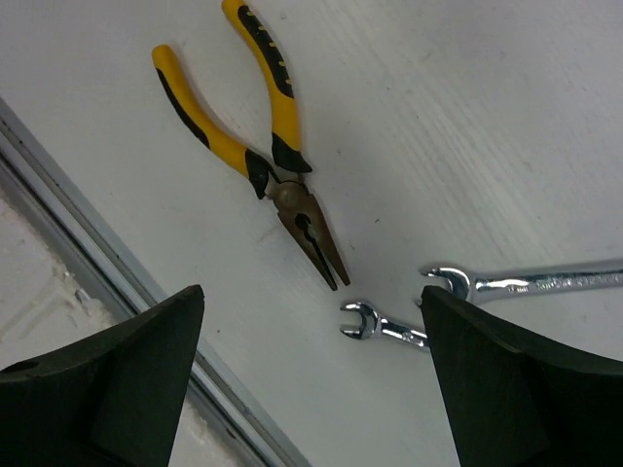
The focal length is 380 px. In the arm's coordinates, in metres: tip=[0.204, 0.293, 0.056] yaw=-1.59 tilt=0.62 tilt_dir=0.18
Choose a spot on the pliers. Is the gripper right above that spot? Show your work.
Pliers: at (282, 184)
Spot straight below the gripper: (329, 248)
Error right in the picture ≈ -0.026 m
Error up in the picture ≈ 0.037 m
Picture right, in the arm's axes = (cos(yaw), sin(yaw)) = (cos(-1.59), sin(-1.59)) = (-0.019, -1.000)
Picture up, in the arm's axes = (-sin(yaw), cos(yaw)) = (1.000, -0.019)
Move = error right × picture right + error up × picture up = -0.026 × (-0.019, -1.000) + 0.037 × (1.000, -0.019) = (0.037, 0.025) m
New position = tip + move = (0.204, 0.293) + (0.037, 0.025) = (0.241, 0.318) m
Distance to move = √(0.037² + 0.025²) = 0.045 m
Lined up (within 0.02 m)? 0.045 ≥ 0.02, so no
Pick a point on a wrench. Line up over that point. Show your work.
Wrench: at (477, 287)
Spot straight below the gripper: (329, 248)
Error right in the picture ≈ 0.083 m
Error up in the picture ≈ -0.021 m
Picture right, in the arm's axes = (cos(yaw), sin(yaw)) = (cos(-1.59), sin(-1.59)) = (-0.019, -1.000)
Picture up, in the arm's axes = (-sin(yaw), cos(yaw)) = (1.000, -0.019)
Move = error right × picture right + error up × picture up = 0.083 × (-0.019, -1.000) + (-0.021) × (1.000, -0.019) = (-0.023, -0.083) m
New position = tip + move = (0.204, 0.293) + (-0.023, -0.083) = (0.181, 0.210) m
Distance to move = √((-0.023)² + (-0.083)²) = 0.086 m
Lined up before the move (within 0.02 m)? 0.086 ≥ 0.02, so no
